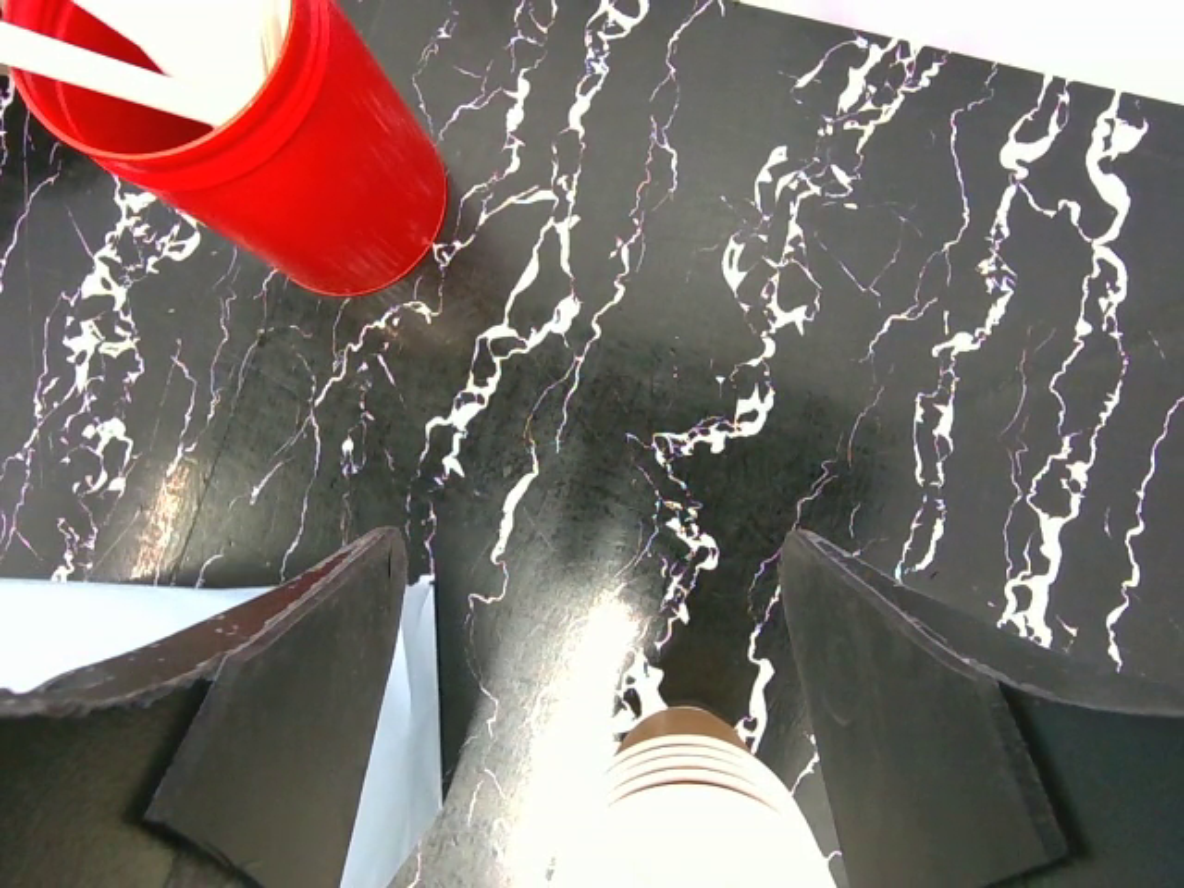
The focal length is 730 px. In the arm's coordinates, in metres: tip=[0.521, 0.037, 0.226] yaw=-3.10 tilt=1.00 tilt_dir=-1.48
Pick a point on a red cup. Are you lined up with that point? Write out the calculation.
Red cup: pixel (322, 176)
Going straight down, the gripper lands at: (631, 545)
Error right in the image: about -0.113 m
Error up in the image: about 0.143 m
Image right, in the arm's axes = (cos(yaw), sin(yaw)) = (cos(-3.10), sin(-3.10)) = (-0.999, -0.042)
Image up, in the arm's axes = (-sin(yaw), cos(yaw)) = (0.042, -0.999)
Move = error right * image right + error up * image up = -0.113 * (-0.999, -0.042) + 0.143 * (0.042, -0.999) = (0.119, -0.138) m
Target = tip + move = (0.521, 0.037) + (0.119, -0.138) = (0.640, -0.101) m
Distance to move = sqrt(0.119^2 + (-0.138)^2) = 0.182 m
Lined up (within 0.02 m)? 0.182 >= 0.02, so no
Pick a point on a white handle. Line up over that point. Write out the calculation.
White handle: pixel (171, 97)
Going straight down, the gripper lands at: (631, 545)
Error right in the image: about -0.160 m
Error up in the image: about 0.165 m
Image right, in the arm's axes = (cos(yaw), sin(yaw)) = (cos(-3.10), sin(-3.10)) = (-0.999, -0.042)
Image up, in the arm's axes = (-sin(yaw), cos(yaw)) = (0.042, -0.999)
Move = error right * image right + error up * image up = -0.160 * (-0.999, -0.042) + 0.165 * (0.042, -0.999) = (0.167, -0.158) m
Target = tip + move = (0.521, 0.037) + (0.167, -0.158) = (0.688, -0.121) m
Distance to move = sqrt(0.167^2 + (-0.158)^2) = 0.230 m
Lined up to begin with (within 0.02 m)? 0.230 >= 0.02, so no
